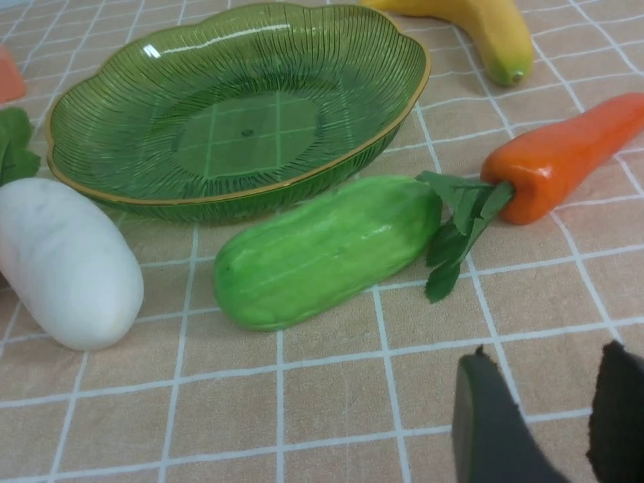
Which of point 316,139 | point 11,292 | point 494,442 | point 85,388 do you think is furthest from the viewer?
point 316,139

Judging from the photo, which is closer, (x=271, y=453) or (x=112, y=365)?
(x=271, y=453)

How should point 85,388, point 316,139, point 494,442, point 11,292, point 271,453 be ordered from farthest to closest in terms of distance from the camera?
point 316,139
point 11,292
point 85,388
point 271,453
point 494,442

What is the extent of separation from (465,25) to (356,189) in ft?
0.81

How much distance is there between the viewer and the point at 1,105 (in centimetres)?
51.8

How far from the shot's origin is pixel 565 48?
43.9 cm

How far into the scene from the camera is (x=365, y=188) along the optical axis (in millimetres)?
287

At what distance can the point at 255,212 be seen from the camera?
34.1 centimetres

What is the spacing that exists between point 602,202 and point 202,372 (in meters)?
0.22

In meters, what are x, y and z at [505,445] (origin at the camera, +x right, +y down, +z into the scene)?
(0.025, 0.027, 0.082)

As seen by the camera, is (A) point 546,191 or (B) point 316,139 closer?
(A) point 546,191

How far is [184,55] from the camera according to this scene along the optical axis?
1.547 feet

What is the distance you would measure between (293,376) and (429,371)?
0.06 meters

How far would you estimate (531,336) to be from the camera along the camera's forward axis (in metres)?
0.26

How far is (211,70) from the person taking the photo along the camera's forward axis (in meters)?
0.48

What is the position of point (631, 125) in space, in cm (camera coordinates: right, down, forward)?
(16.7, -6.3, 33.6)

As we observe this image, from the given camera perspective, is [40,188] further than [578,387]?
Yes

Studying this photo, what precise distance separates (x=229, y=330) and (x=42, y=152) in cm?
24.8

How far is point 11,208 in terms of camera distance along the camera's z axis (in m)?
0.30

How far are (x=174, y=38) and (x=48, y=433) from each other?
0.32m

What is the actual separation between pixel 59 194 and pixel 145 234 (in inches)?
2.34

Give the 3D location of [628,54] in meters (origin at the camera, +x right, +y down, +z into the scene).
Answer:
(0.207, -0.127, 0.420)

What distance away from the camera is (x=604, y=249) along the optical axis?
0.965ft
